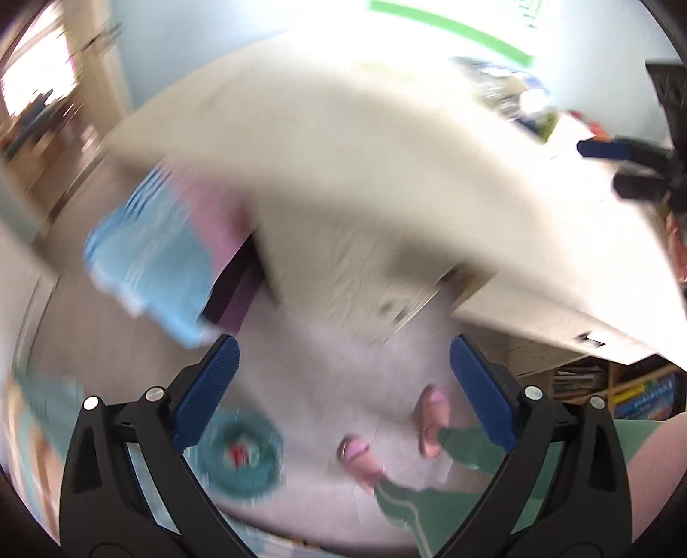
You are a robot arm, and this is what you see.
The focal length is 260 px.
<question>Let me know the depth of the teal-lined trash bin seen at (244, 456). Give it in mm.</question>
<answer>568 millimeters</answer>
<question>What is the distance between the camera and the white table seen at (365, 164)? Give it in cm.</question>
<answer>22.2 centimeters</answer>
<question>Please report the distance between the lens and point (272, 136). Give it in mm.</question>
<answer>231 millimeters</answer>
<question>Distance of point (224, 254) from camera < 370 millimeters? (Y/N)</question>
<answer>N</answer>
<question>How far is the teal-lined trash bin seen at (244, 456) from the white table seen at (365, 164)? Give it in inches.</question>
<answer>30.3 inches</answer>
